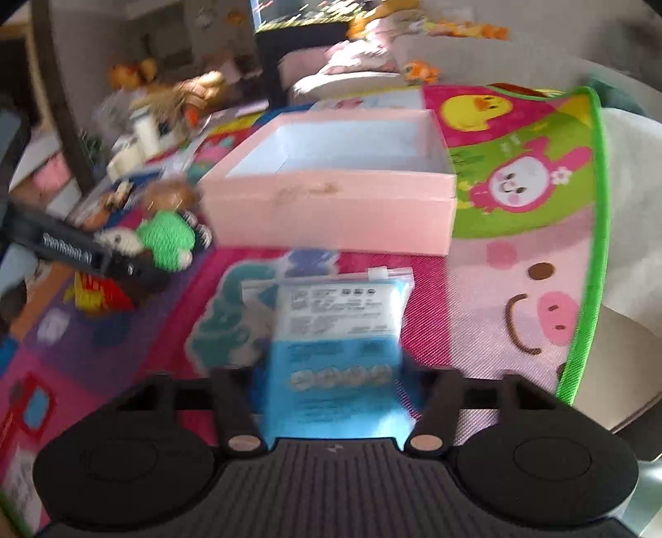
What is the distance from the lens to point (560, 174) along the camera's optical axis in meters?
0.221

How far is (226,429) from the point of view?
6.0 cm

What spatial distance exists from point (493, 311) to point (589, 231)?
11.1cm

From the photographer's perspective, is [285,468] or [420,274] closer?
[285,468]

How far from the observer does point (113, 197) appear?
370 mm

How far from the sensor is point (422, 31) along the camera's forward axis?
1.328 meters

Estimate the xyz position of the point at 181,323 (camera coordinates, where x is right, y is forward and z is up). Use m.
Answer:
(-0.116, 0.212, -0.032)

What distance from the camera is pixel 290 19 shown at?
1777mm

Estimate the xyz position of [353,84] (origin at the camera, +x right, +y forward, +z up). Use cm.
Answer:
(9.5, 131.0, 97.2)

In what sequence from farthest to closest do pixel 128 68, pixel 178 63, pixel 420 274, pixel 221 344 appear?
pixel 178 63 > pixel 128 68 > pixel 420 274 > pixel 221 344

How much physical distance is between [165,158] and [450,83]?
1.292 m

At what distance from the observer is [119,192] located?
37.5 cm

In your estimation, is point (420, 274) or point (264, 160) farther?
point (264, 160)

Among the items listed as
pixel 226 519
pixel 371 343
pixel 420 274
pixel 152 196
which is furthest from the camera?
pixel 152 196

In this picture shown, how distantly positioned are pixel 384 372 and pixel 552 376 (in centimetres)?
11.9

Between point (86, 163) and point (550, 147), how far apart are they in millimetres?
3460

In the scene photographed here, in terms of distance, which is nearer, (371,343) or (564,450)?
(564,450)

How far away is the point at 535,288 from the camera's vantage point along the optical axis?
18.7 centimetres

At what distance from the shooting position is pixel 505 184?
0.898 feet

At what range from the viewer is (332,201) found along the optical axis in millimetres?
220

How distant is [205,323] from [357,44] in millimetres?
2191

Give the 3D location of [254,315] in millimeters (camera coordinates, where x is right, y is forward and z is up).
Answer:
(-56, 212, -24)

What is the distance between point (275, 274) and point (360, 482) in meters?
0.204
